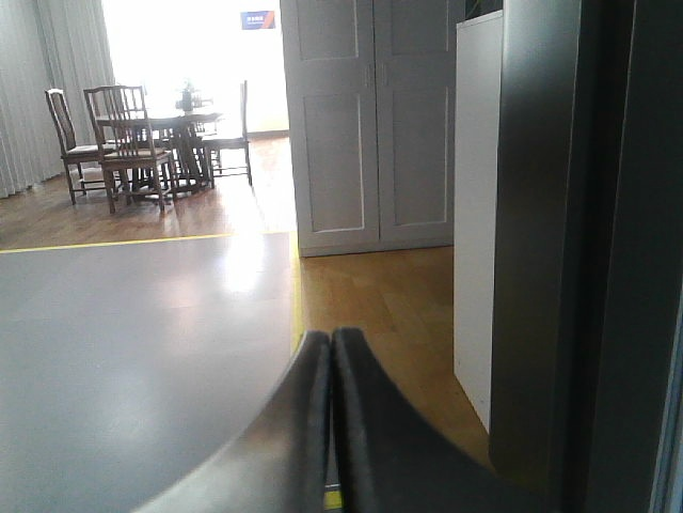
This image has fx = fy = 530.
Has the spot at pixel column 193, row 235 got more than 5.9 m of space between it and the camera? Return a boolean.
false

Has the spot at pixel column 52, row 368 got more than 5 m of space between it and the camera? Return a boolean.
false

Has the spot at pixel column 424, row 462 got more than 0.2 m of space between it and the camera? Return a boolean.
false

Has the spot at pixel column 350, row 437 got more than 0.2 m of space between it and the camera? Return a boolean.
false

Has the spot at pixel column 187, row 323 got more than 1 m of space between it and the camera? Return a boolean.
true

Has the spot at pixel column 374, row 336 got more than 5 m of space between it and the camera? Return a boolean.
false

